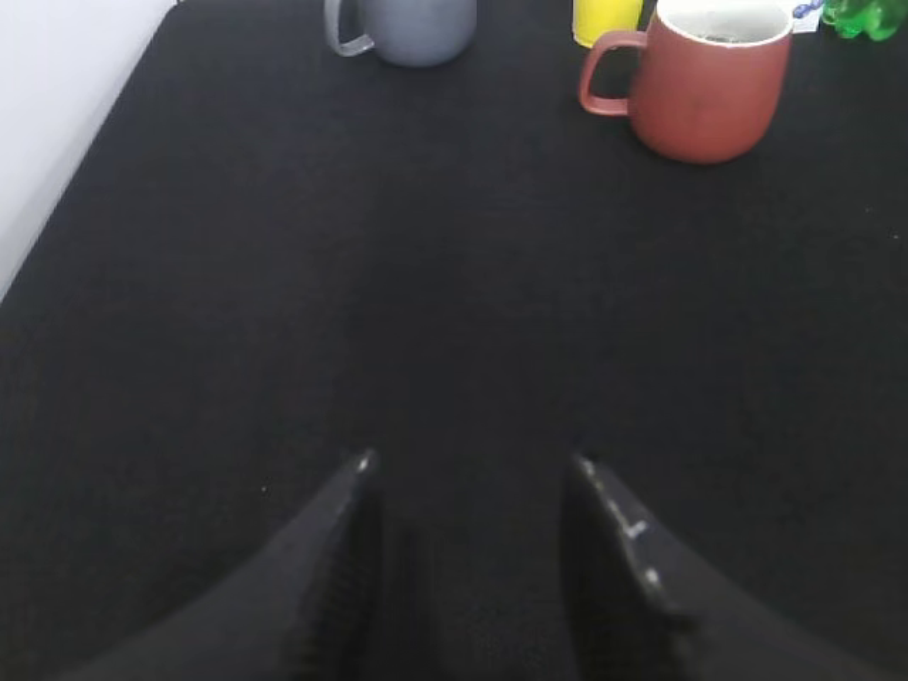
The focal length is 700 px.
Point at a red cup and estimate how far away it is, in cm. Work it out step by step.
Location: (708, 78)
Endpoints: (580, 82), (782, 82)
Apparent span = 782 - 580 = 202 px
Actual span: about 11.7 cm
Depth = focal length * actual span / apparent span = 700 * 11.7 / 202 = 40.5 cm
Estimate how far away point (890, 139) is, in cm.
45.0
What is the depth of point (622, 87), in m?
0.50
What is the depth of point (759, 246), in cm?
38.9
